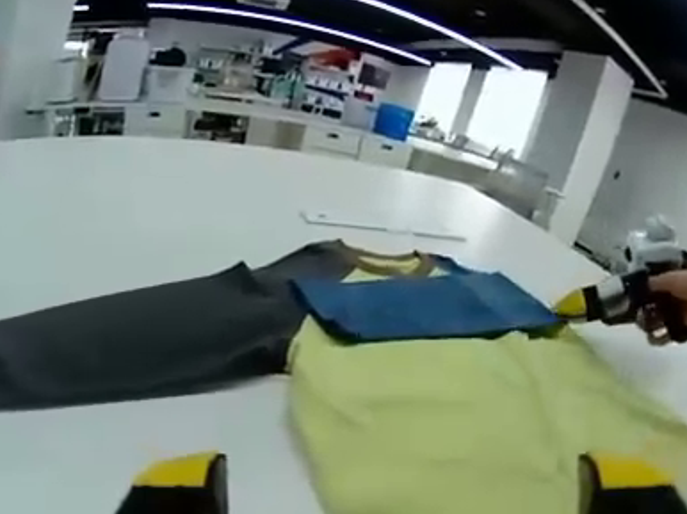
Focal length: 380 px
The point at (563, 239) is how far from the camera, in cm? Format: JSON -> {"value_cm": 420.0}
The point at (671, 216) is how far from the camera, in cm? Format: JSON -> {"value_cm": 340.7}
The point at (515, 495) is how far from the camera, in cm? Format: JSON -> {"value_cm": 17.8}
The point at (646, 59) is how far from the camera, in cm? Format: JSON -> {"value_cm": 282.7}
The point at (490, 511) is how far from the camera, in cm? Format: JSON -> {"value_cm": 16.7}
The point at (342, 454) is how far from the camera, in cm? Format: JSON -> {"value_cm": 19.6}
